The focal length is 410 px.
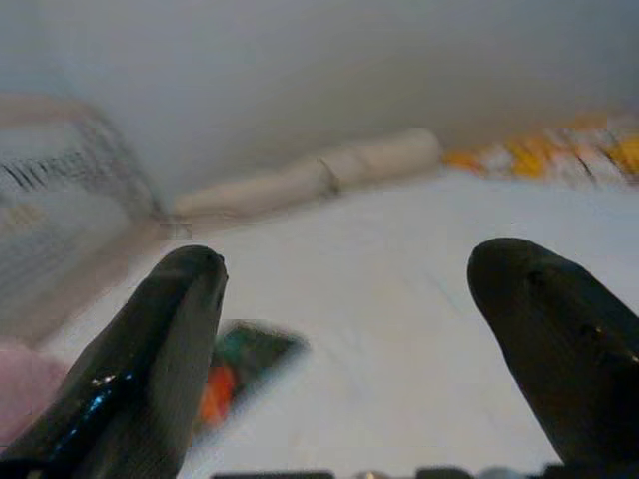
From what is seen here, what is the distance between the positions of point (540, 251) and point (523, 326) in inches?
0.63

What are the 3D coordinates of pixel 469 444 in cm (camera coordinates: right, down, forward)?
(12.1, 16.6, 32.8)

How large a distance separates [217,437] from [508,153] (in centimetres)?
101.1

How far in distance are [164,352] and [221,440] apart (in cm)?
37.2

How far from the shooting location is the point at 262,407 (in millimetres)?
418

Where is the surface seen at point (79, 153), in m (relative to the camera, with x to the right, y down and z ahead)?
(-0.660, -0.230, 1.134)

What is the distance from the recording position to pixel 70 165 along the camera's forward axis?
1073 millimetres

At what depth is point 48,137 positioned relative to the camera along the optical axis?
103.7cm

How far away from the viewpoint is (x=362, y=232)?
872 mm

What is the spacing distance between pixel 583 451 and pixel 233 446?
0.367m

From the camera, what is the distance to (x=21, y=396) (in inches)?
17.45

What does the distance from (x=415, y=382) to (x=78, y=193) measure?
39.37 inches

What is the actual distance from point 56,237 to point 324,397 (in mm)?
801

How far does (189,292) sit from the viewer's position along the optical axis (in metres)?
0.077

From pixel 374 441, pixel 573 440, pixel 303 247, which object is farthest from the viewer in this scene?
pixel 303 247

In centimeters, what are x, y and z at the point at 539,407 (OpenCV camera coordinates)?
(4.3, 3.4, 8.1)

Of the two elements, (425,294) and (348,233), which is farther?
(348,233)

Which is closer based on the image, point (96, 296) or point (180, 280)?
point (180, 280)

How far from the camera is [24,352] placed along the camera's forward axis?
18.70 inches

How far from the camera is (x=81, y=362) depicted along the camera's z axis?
0.203 feet

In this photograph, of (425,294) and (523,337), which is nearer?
(523,337)

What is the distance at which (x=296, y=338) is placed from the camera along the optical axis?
0.522 metres

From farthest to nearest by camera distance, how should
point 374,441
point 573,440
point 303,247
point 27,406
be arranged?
point 303,247 > point 27,406 > point 374,441 > point 573,440
